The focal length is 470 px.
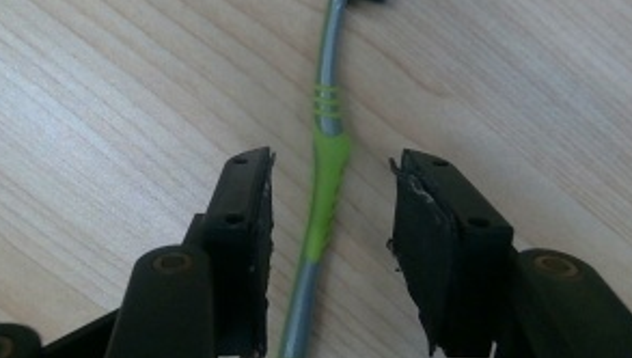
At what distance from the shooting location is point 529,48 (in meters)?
0.143

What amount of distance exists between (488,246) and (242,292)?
4.0 cm

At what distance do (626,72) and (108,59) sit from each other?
15.6 centimetres

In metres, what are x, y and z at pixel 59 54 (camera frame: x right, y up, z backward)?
(-0.077, 0.037, -0.135)

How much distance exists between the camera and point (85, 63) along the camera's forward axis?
0.136 m

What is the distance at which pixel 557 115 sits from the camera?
14.7 cm

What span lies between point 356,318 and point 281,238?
36mm

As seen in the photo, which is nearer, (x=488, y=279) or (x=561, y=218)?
(x=488, y=279)

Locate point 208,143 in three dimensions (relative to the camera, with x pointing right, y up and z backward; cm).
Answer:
(-3.3, 1.1, -14.1)

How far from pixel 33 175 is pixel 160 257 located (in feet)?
0.307

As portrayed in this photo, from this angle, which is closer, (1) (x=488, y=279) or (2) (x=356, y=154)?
(1) (x=488, y=279)

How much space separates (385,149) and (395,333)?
0.059 metres

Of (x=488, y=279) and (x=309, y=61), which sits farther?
(x=309, y=61)

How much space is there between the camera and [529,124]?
0.146 metres

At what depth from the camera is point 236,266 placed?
0.248 ft

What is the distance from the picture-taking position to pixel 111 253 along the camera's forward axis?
14.4 cm

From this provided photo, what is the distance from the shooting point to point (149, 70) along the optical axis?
0.137m

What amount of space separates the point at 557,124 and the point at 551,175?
0.053 feet

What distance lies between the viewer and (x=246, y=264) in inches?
2.98

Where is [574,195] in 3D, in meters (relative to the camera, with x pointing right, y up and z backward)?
(0.080, -0.005, -0.151)

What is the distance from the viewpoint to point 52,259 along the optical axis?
14.4 centimetres
